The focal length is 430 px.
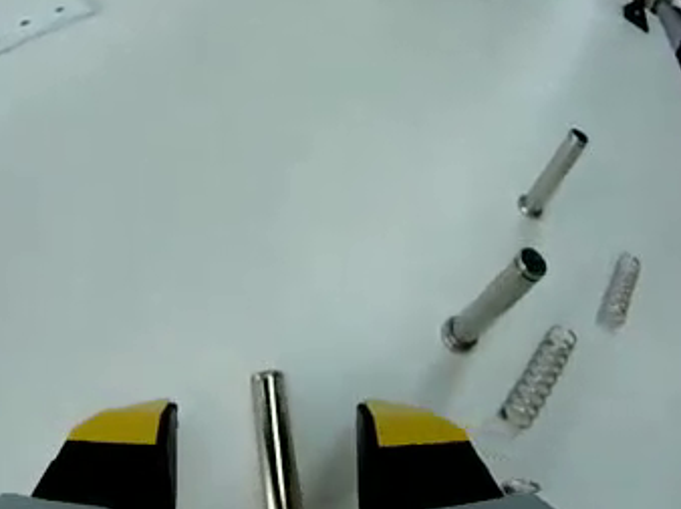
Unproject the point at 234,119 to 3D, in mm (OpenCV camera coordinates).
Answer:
(-57, -74, 221)

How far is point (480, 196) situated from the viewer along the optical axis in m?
0.231

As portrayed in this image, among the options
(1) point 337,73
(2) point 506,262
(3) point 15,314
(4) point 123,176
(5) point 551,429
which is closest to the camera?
(3) point 15,314

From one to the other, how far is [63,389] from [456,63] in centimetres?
34.5

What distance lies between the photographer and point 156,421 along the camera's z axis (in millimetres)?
91

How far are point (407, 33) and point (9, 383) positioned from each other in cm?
37.2

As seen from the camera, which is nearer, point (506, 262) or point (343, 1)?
point (506, 262)

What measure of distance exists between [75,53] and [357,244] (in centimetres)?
23.7

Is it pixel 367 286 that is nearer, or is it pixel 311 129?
pixel 367 286

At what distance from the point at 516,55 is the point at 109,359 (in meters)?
0.420

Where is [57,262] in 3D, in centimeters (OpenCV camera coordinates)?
(-11.7, 0.5, 15.0)

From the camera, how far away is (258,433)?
0.441 ft

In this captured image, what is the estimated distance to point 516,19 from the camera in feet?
1.453

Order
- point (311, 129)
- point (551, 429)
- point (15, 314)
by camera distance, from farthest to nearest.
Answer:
point (311, 129) > point (551, 429) > point (15, 314)

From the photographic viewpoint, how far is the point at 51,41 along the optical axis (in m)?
0.236

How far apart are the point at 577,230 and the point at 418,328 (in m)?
0.138

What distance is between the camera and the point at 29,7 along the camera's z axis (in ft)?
0.860

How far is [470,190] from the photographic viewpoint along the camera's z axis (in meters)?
0.231

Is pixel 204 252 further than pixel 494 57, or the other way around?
pixel 494 57

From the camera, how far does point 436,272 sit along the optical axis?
19.4 cm

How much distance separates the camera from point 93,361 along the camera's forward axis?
134 millimetres

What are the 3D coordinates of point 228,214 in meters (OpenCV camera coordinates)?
(-0.050, -0.018, 0.185)

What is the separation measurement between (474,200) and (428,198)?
30 mm
